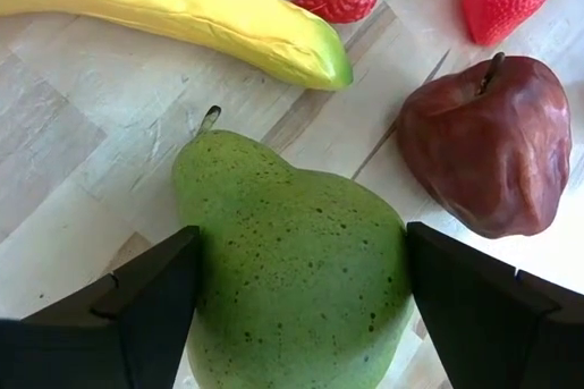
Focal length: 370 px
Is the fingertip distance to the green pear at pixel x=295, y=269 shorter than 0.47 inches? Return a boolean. false
